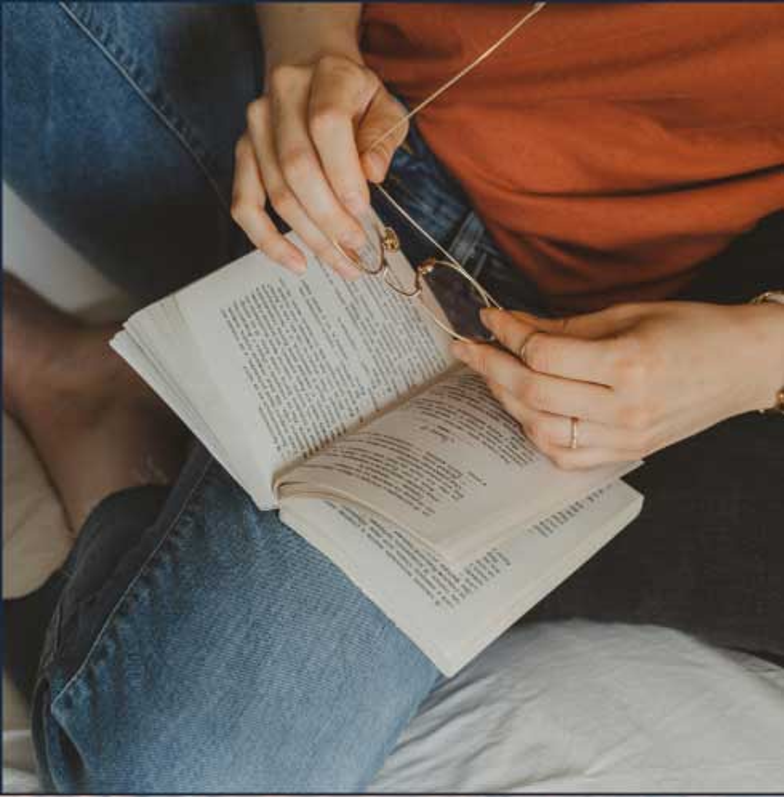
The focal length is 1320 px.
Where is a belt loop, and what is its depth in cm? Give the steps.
Pixel: (466, 239)
Edges: (458, 261), (476, 215)
Span in pixels = sqrt((476 - 458)**2 + (261 - 215)**2) = 49 px
Actual span ~ 2.9 cm
Distance from the camera = focal length * actual span / span in pixels = 1320 * 2.9 / 49 = 78.1 cm
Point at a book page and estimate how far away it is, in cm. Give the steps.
Pixel: (471, 588)
Edges: (311, 543), (637, 511)
Span in pixels = sqrt((637 - 311)**2 + (543 - 511)**2) = 328 px
Actual span ~ 15.5 cm
Distance from the camera = focal length * actual span / span in pixels = 1320 * 15.5 / 328 = 62.4 cm
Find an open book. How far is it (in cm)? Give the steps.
Pixel: (376, 445)
Edges: (170, 296), (559, 580)
Span in pixels = sqrt((559 - 170)**2 + (580 - 296)**2) = 482 px
Actual span ~ 23.5 cm
Distance from the camera = focal length * actual span / span in pixels = 1320 * 23.5 / 482 = 64.4 cm
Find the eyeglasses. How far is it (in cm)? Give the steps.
Pixel: (424, 277)
Edges: (360, 218), (492, 336)
Span in pixels = sqrt((492 - 360)**2 + (336 - 218)**2) = 177 px
Actual span ~ 9.7 cm
Distance from the camera = focal length * actual span / span in pixels = 1320 * 9.7 / 177 = 72.3 cm
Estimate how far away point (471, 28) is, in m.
0.675
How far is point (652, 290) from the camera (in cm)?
76.6
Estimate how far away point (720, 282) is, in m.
0.737
